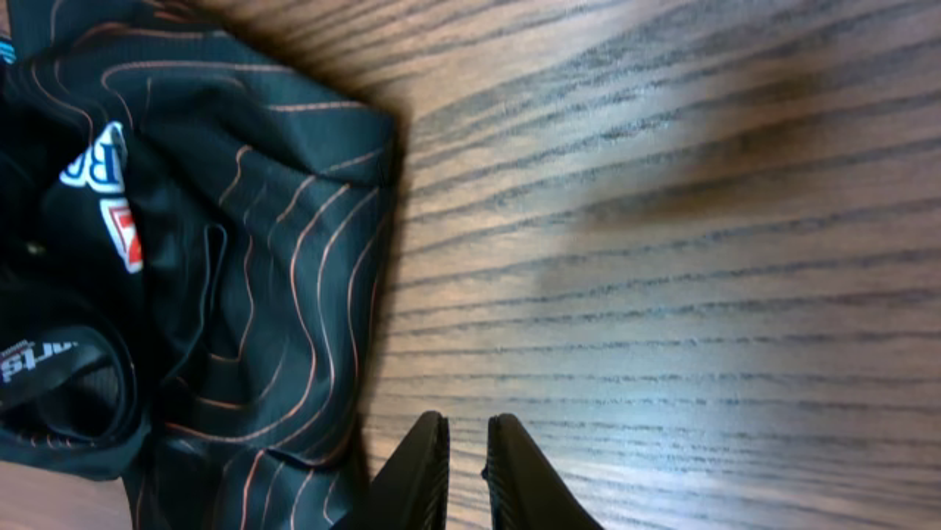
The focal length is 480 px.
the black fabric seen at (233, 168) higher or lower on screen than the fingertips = higher
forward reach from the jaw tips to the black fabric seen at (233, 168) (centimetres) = 7.0
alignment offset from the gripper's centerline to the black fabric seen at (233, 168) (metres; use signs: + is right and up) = [-0.071, 0.037]
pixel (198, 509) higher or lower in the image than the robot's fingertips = lower
